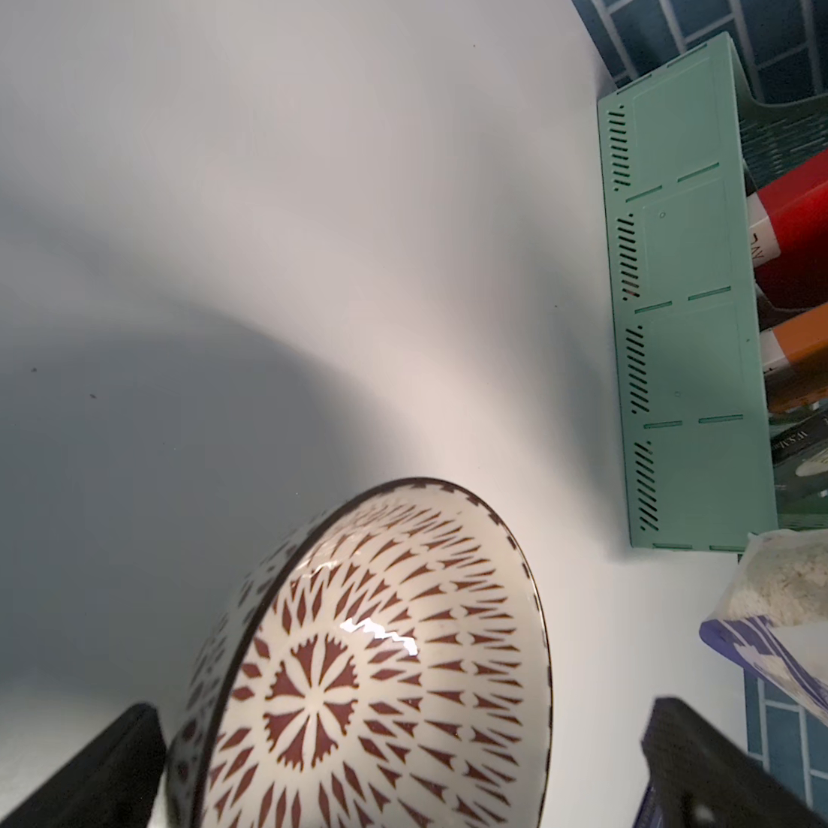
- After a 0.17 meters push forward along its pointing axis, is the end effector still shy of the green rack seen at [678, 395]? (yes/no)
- Yes.
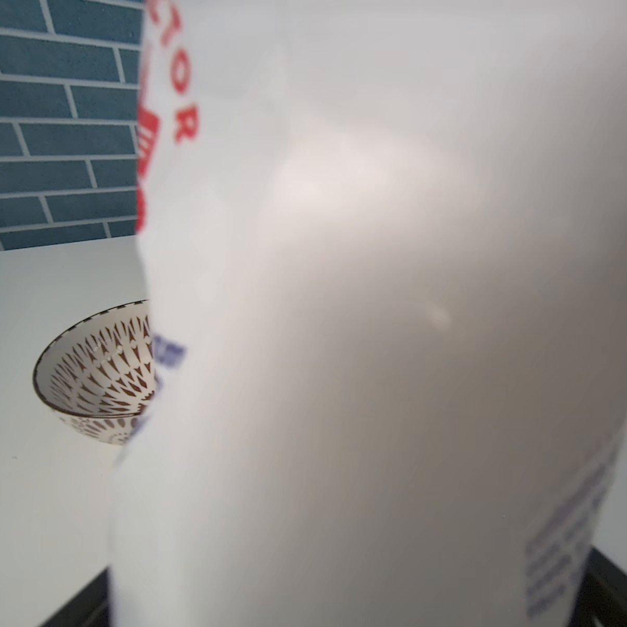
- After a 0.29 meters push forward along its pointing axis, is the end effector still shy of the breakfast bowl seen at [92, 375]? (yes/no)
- No.
